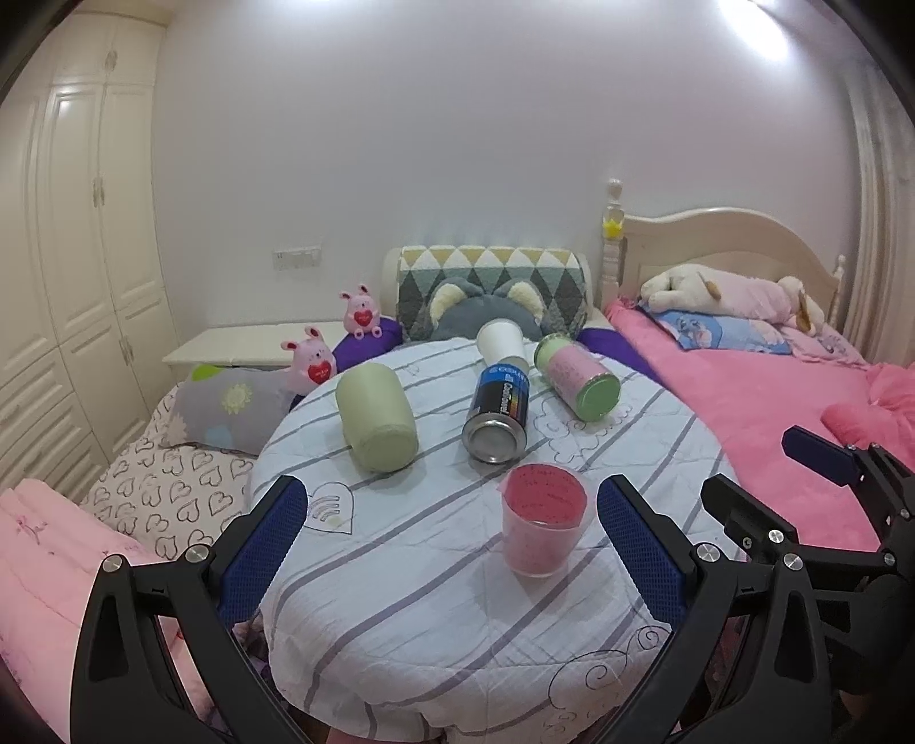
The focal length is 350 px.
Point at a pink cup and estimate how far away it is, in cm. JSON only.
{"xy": [542, 526], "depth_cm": 20.2}
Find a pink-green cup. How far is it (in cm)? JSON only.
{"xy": [576, 375], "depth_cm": 39.9}
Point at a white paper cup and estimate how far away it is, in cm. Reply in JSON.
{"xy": [500, 340], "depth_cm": 49.1}
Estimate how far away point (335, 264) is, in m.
1.360
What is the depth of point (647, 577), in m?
0.070
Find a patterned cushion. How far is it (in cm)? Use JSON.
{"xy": [491, 281], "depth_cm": 115.0}
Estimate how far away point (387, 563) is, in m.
0.240
